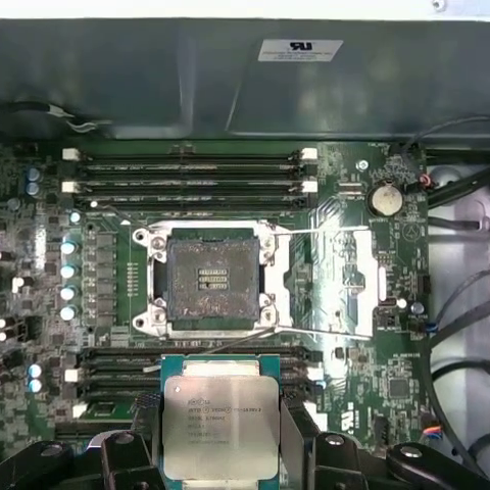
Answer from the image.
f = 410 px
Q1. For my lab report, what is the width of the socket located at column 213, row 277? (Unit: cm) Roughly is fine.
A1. 6 cm.

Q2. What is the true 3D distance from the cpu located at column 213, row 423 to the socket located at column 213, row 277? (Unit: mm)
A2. 120 mm.

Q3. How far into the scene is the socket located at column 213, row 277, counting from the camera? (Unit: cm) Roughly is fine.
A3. 26 cm.

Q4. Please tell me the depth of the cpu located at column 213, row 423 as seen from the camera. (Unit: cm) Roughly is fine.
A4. 15 cm.

